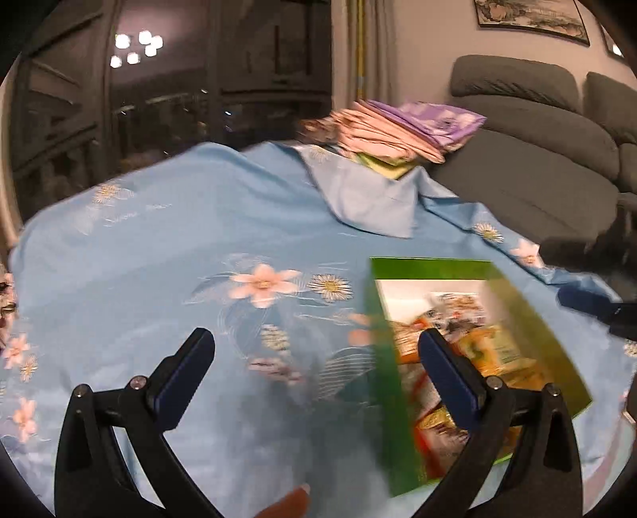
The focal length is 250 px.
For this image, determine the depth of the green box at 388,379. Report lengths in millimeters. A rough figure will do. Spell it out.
One hundred eighty-two millimetres
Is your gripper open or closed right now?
The gripper is open, with its two fingers spread well apart.
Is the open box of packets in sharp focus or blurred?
The open box and its packets look blurred.
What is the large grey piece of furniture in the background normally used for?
It is a sofa, normally used for sitting and relaxing.
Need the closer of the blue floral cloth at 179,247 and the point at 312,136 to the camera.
The blue floral cloth at 179,247
